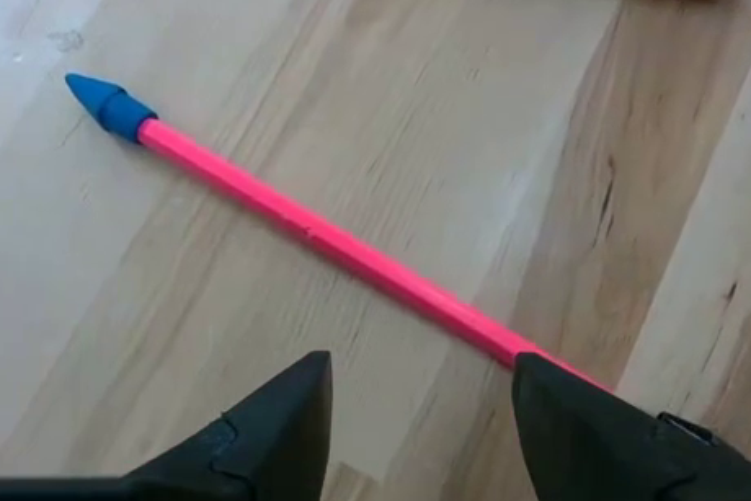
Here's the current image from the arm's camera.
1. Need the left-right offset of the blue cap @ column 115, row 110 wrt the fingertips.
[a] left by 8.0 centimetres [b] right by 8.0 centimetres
[a] left by 8.0 centimetres
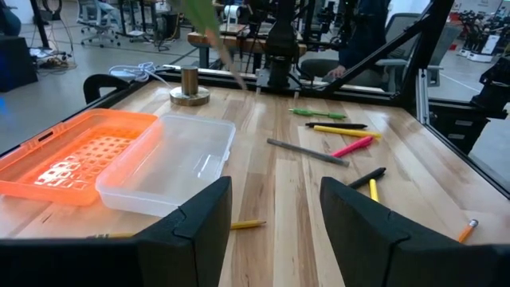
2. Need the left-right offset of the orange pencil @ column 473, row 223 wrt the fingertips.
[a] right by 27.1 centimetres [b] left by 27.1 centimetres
[a] right by 27.1 centimetres
